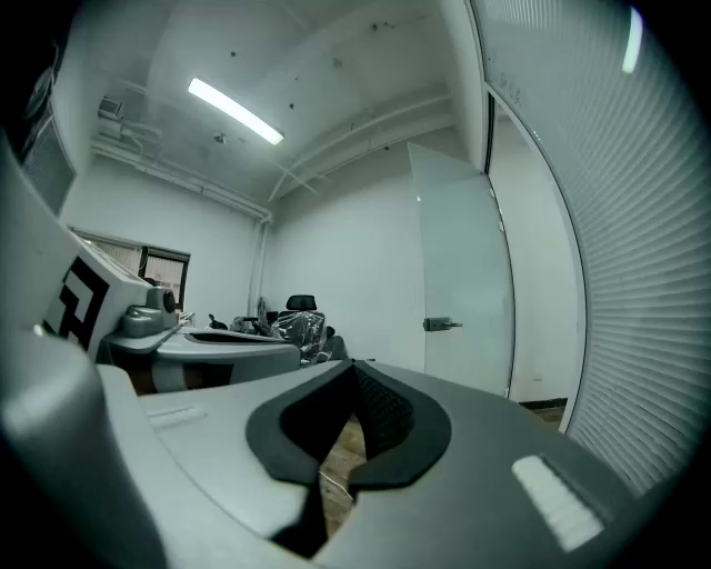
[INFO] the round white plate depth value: Not in this picture.
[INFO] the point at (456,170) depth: 1.1m.
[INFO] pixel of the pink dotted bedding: Not in the image.
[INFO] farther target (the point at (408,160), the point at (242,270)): The point at (242,270).
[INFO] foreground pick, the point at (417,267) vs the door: The door.
